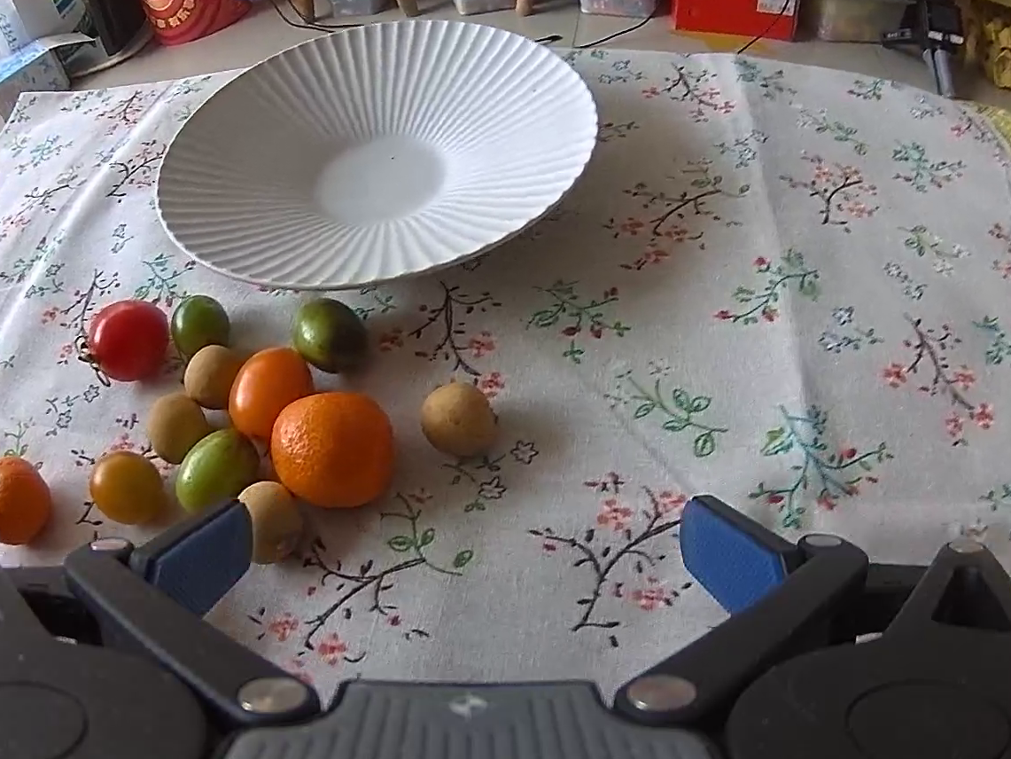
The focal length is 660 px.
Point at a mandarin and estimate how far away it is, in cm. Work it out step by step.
Location: (330, 445)
Endpoints: (269, 449), (394, 449)
Span in pixels = 394 − 269 = 125 px
Actual span ≈ 4.1 cm
Depth = focal length × actual span ÷ span in pixels = 660 × 4.1 ÷ 125 = 21.6 cm
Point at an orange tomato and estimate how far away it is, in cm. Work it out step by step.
Location: (276, 377)
Endpoints: (233, 426), (299, 355)
Span in pixels = √((299 − 233)² + (426 − 355)²) = 97 px
Actual span ≈ 3.6 cm
Depth = focal length × actual span ÷ span in pixels = 660 × 3.6 ÷ 97 = 24.5 cm
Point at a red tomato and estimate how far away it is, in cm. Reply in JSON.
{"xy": [128, 337], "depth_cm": 25.6}
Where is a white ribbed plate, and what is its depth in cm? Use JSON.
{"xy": [369, 153], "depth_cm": 33.5}
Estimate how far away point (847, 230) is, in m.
0.268
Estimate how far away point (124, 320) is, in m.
0.256
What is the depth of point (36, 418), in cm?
26.5
